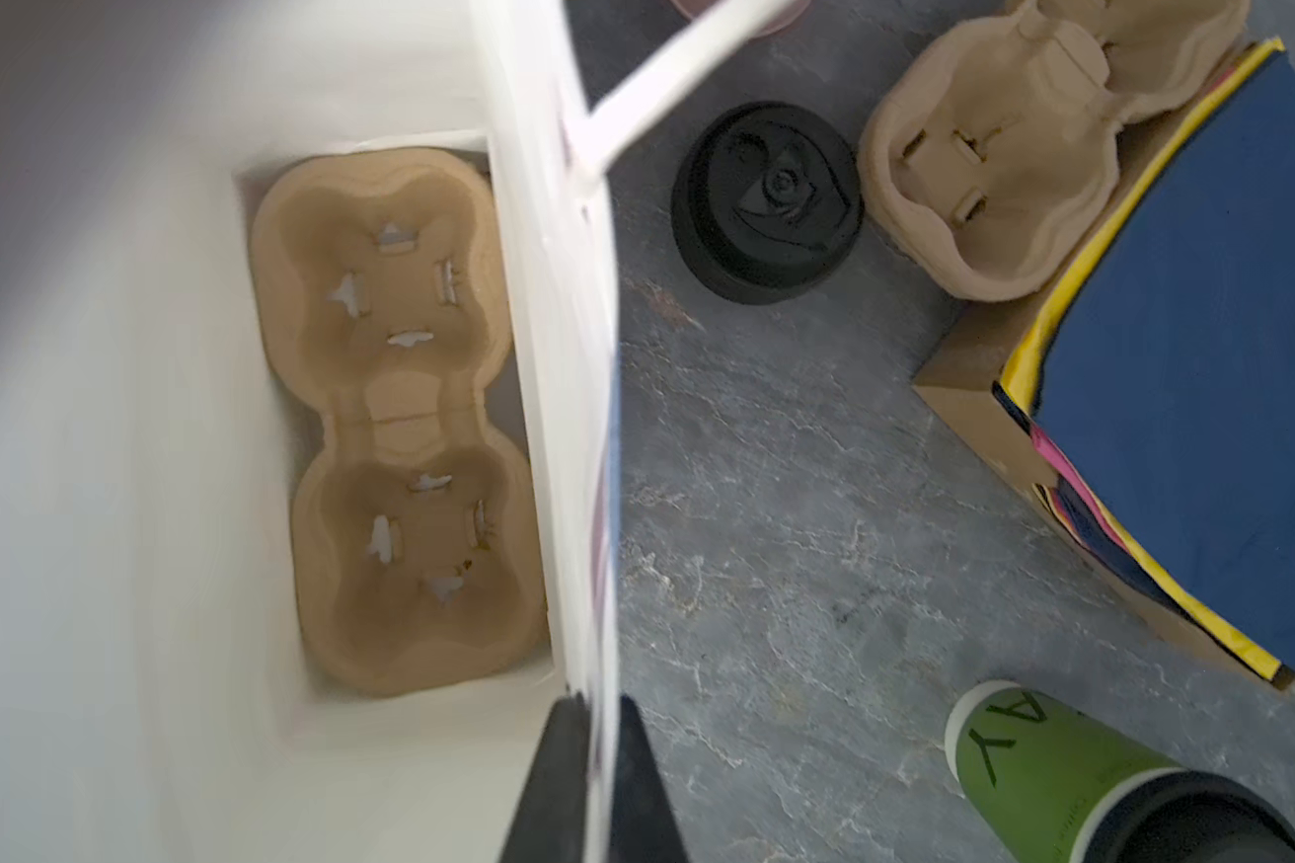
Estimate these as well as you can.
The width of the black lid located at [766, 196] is 83 mm.
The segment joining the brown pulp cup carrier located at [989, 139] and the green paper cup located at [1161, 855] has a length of 287 mm.
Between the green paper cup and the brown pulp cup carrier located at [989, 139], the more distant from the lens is the brown pulp cup carrier.
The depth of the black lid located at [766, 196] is 305 mm.
